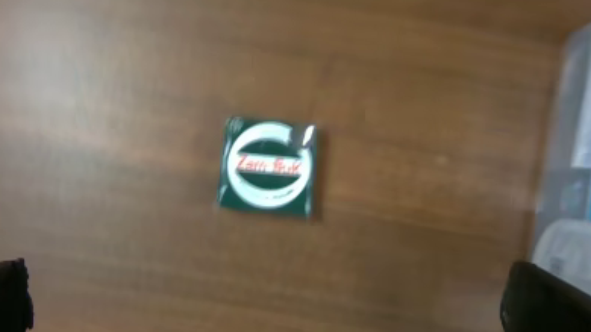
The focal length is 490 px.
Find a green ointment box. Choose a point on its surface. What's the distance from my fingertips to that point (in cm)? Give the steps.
Where the fingertips would meet: pixel (265, 286), depth ≈ 9.5 cm
Green ointment box: pixel (270, 162), depth ≈ 33.3 cm
Forward = object depth - fingertip depth = 33.3 - 9.5 = 23.8 cm
Right of the fingertips ≈ 0.1 cm
Down from the fingertips ≈ 0.1 cm
Total distance = √(forward² + right² + down²) = √(23.8² + 0.1² + 0.1²) = 23.8 cm
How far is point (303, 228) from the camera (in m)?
0.35
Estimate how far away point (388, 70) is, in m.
0.37
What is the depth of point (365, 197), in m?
0.36
